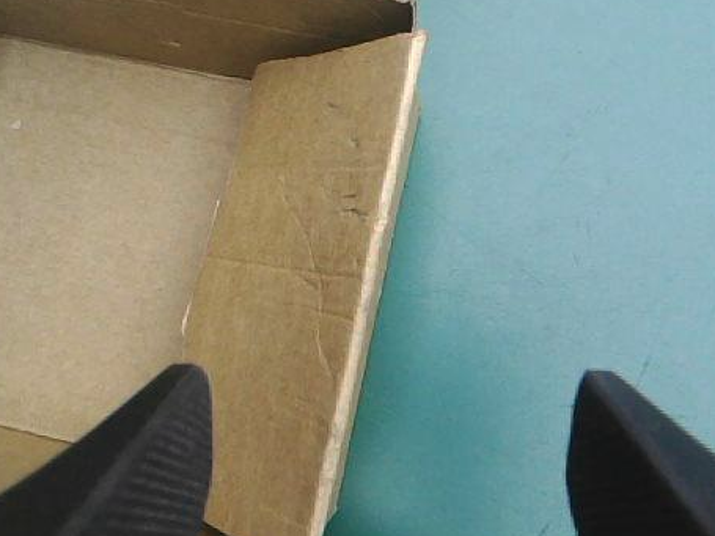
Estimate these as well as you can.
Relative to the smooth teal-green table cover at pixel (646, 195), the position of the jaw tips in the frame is lower.
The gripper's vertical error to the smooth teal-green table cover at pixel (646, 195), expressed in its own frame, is 0.039 m down.
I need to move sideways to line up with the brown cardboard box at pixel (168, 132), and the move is 0.101 m to the left.
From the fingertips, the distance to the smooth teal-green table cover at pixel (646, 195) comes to 0.254 m.
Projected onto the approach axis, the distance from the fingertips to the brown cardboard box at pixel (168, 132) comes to 0.250 m.
